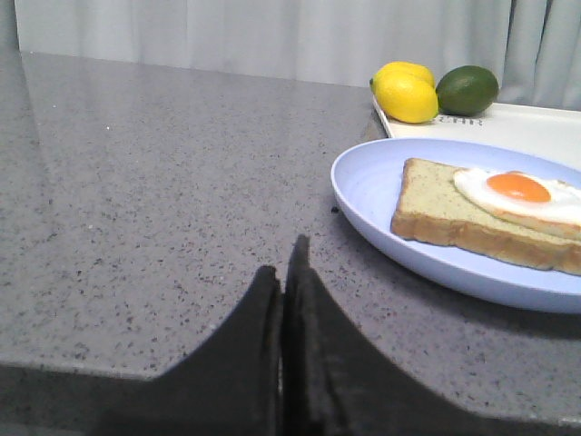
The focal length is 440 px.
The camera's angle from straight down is 61°.
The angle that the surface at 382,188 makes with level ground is 10°.
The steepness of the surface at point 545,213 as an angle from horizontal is 7°.
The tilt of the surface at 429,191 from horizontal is 2°.
